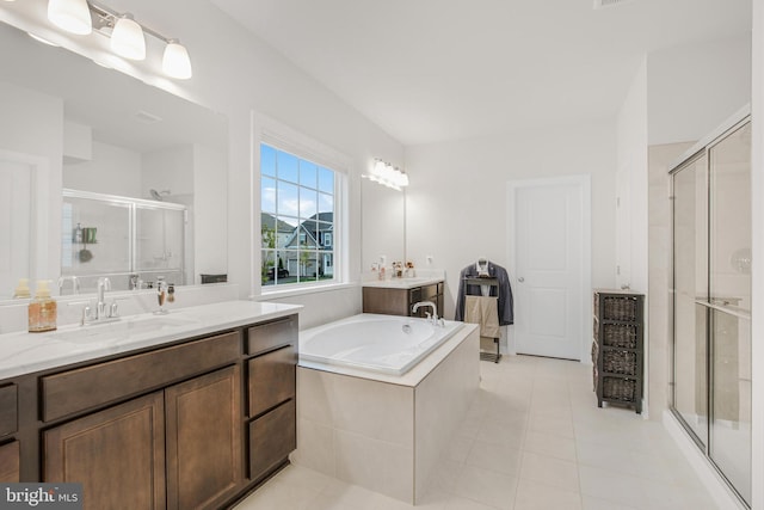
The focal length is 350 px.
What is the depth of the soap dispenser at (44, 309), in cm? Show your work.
Edges: (42, 280), (42, 332)
Physical size ≈ 19.7 cm
Size in pixels = 332 − 280 = 52 px
Depth = focal length × physical size / size in pixels = 350 × 19.7 / 52 = 132.6 cm
